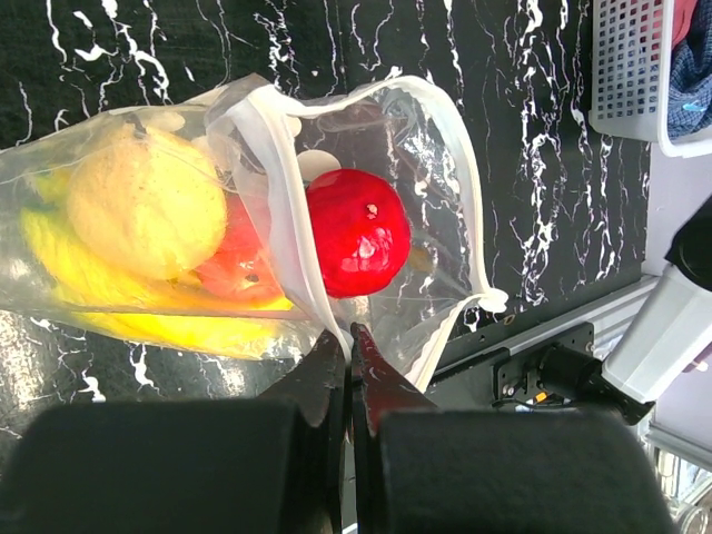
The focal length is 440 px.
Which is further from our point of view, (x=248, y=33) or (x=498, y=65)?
(x=498, y=65)

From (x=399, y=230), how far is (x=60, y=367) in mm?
262

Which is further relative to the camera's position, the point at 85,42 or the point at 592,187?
the point at 592,187

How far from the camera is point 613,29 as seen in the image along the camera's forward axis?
0.495m

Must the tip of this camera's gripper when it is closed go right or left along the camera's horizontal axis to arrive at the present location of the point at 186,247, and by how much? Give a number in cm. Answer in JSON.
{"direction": "left", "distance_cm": 8.0}

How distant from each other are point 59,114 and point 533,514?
348 mm

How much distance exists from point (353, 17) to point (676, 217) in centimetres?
62.1

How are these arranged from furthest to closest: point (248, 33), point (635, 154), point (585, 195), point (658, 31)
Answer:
point (635, 154) > point (585, 195) > point (658, 31) > point (248, 33)

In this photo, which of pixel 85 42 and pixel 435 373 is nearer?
pixel 85 42

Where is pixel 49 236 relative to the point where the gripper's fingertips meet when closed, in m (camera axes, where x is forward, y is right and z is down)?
(0.061, -0.149, -0.036)

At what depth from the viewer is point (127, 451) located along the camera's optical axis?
0.032m

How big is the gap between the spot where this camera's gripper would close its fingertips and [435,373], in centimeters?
37.8

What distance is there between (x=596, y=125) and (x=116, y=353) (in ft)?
1.926

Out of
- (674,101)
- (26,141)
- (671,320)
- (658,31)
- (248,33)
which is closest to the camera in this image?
(26,141)

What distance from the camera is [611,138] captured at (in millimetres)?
588

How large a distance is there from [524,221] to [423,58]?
0.756 ft

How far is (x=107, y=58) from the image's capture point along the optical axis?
0.950ft

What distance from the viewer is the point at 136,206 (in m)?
0.198

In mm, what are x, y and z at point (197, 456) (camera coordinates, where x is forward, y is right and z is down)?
(32, -12, 14)

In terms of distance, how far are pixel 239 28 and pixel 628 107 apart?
0.434 meters

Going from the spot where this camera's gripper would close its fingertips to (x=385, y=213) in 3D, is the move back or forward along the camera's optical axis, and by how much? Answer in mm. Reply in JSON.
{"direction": "forward", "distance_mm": 79}

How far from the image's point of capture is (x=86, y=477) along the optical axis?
0.101ft

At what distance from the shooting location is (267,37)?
340 millimetres

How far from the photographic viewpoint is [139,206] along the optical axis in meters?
0.198

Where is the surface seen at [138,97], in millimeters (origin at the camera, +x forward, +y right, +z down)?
(302, -154, -122)

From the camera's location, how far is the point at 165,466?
0.031 metres

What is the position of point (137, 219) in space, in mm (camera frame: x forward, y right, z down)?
(199, -102, -24)
